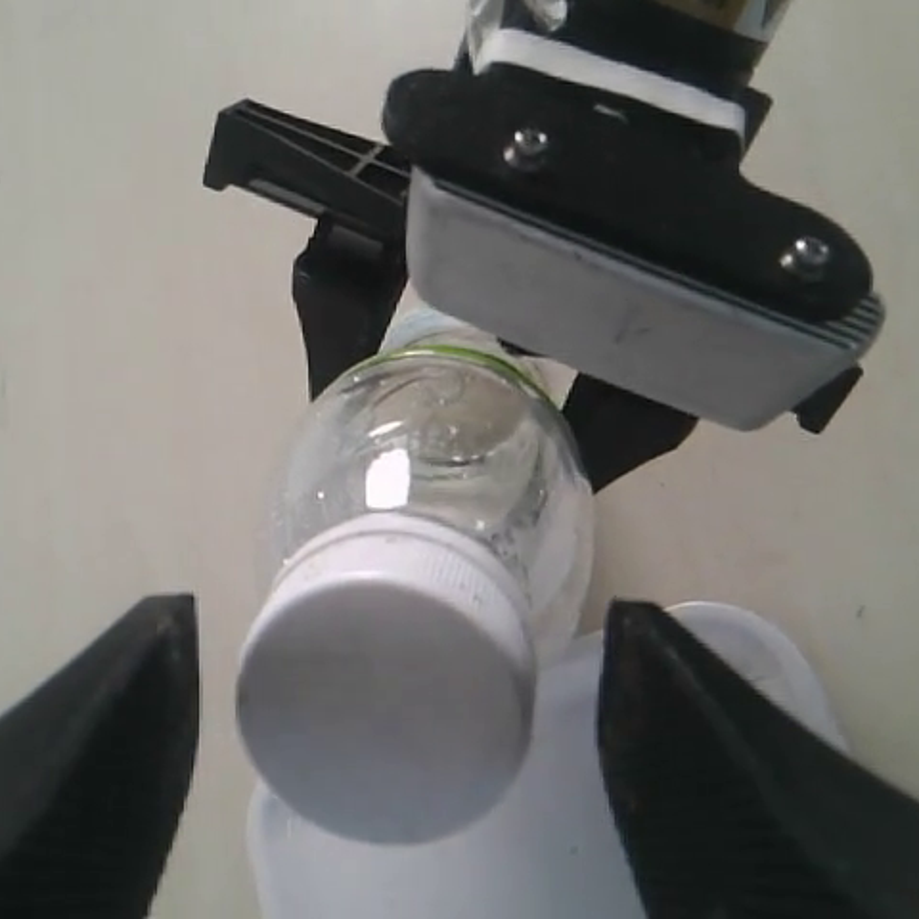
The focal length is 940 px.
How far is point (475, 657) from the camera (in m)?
0.12
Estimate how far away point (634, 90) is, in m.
0.16
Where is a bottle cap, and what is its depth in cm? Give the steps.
Pixel: (387, 680)
Endpoints: (357, 837), (421, 520)
Apparent size = √((421 - 357)² + (837 - 520)²) = 323 px
Actual size ≈ 4.3 cm
Depth = focal length × actual size / apparent size = 940 × 4.3 / 323 = 12.5 cm
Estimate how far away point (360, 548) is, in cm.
12.3
